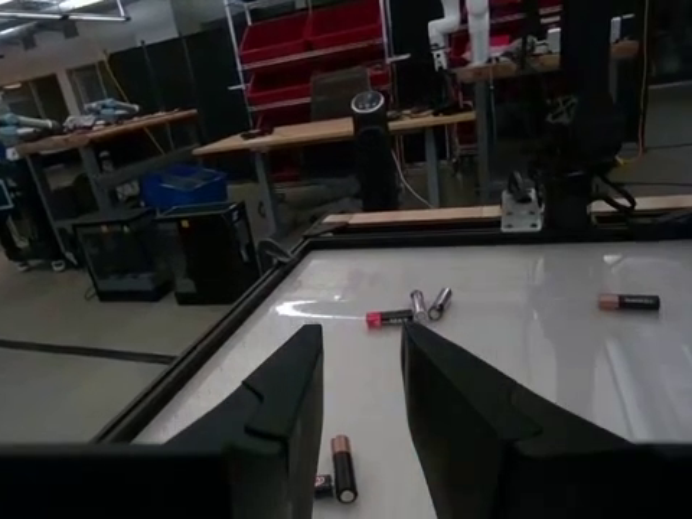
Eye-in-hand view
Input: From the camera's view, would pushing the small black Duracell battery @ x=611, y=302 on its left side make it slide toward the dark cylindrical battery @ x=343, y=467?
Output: no
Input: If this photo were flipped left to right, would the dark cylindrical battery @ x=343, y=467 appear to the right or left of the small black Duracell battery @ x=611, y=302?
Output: right
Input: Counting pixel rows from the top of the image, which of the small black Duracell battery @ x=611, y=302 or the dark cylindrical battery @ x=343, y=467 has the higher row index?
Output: the dark cylindrical battery
